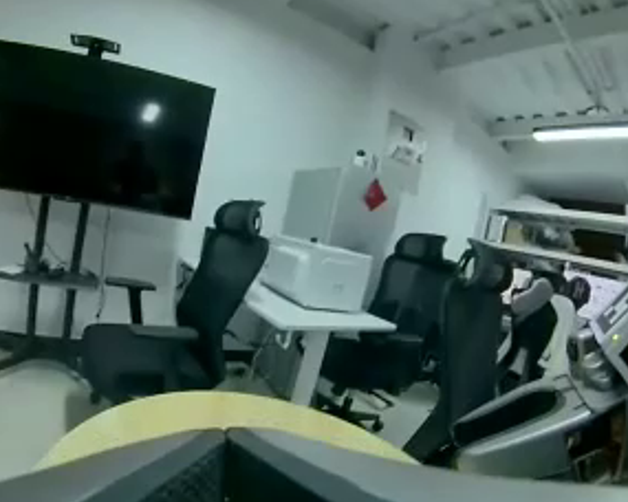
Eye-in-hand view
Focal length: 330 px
How far does the camera sit from the spot at (104, 119)?
[A] 1.80 m
[B] 3.45 m
[C] 0.94 m
Answer:
A
Quick one: the spot at (102, 245) nearer the lens than the spot at (89, 95)?
[A] Yes
[B] No
Answer:
B
How much distance separates the camera from the spot at (499, 73)?
[A] 1.75 m
[B] 2.82 m
[C] 4.54 m
[D] 7.30 m
Answer:
C
Compute the depth of the spot at (265, 296) in camera coordinates.
[A] 1.18 m
[B] 2.85 m
[C] 4.44 m
[D] 1.83 m
Answer:
D
